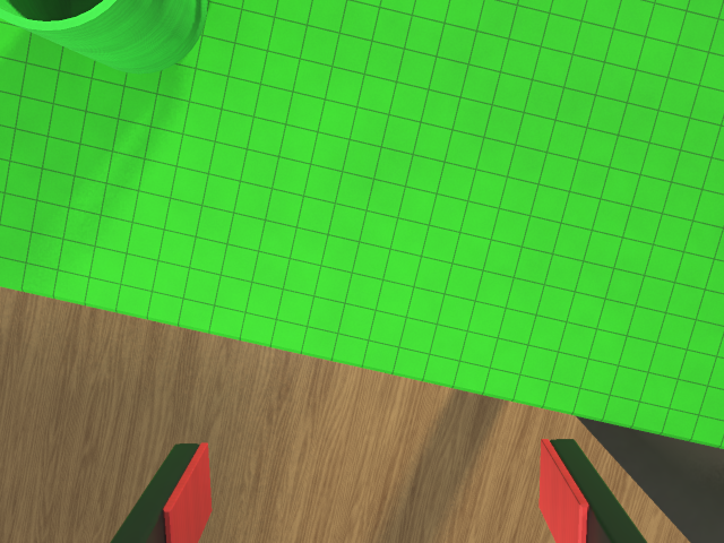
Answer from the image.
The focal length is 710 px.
I need the depth offset of pixel (74, 485) relative to pixel (709, 59), please. Give it in centimetres. Just the number. 95.7
So which is further, pixel (630, 235) or pixel (425, 466)? pixel (425, 466)
How far is pixel (109, 157) from me, looking through this camera? Give it in centimetres. Just the number. 34.9
What distance separates pixel (636, 253) from the camera? Give it in centimetres. Just the number. 35.8
